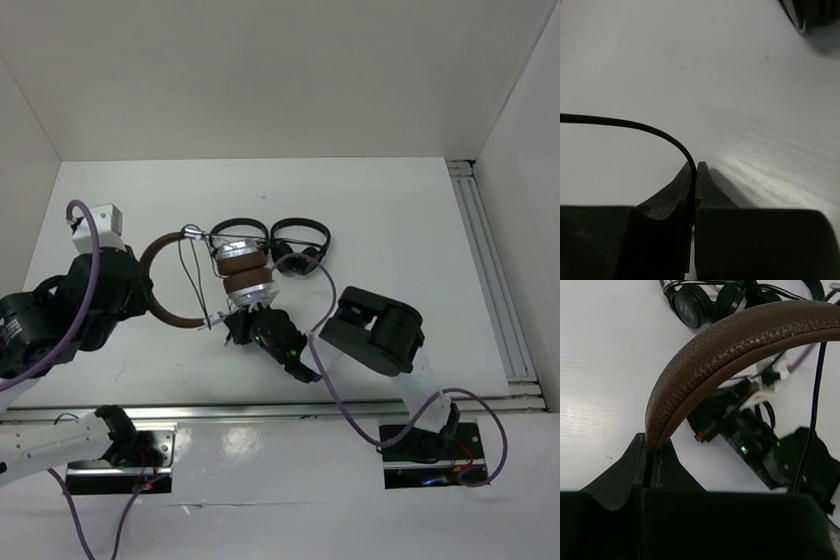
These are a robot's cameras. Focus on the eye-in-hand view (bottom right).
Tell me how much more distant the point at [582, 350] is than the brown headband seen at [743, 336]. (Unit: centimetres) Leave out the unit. 33.8
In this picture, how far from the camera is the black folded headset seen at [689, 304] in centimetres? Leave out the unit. 43.9
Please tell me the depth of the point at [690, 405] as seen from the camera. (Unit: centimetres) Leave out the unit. 10.5
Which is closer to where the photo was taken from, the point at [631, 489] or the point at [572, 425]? point at [631, 489]
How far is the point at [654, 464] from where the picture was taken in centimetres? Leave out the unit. 10.5
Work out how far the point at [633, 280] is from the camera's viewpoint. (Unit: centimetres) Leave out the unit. 47.2
